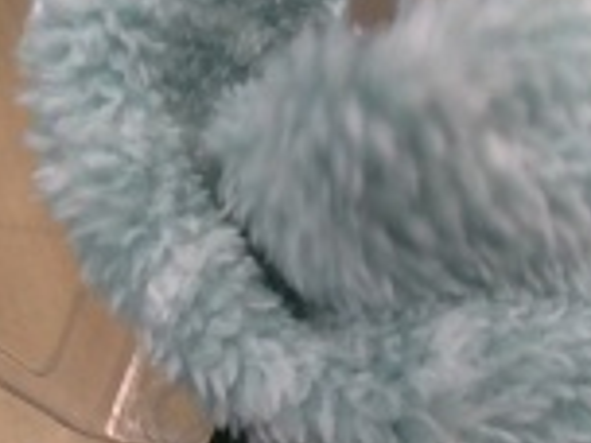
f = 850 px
<question>How far is the spot at (227,126) from the spot at (246,238)? Give it in inches.</question>
<answer>0.5</answer>
<question>Find the depth of the spot at (429,324). Give it in inches.</question>
<answer>2.9</answer>
<question>Is the gap between the camera and the spot at (569,328) smaller than 2 inches? Reply YES or NO.</question>
<answer>NO.</answer>
<question>Can you tell if the spot at (246,238) is more than 7.3 inches away from the camera? Reply YES or NO.</question>
<answer>NO.</answer>
<question>Give me the depth of the spot at (561,188). Give it in inches.</question>
<answer>2.8</answer>
<question>How far apart, point to point, are the spot at (561,188) and the spot at (569,328)? Give it in inches.</question>
<answer>0.5</answer>
<question>Please determine how far apart the spot at (169,17) and the spot at (223,273) are. Give it in inches.</question>
<answer>1.0</answer>
<question>Please report the distance between the lens and the spot at (227,126). Give it in inches.</question>
<answer>3.4</answer>
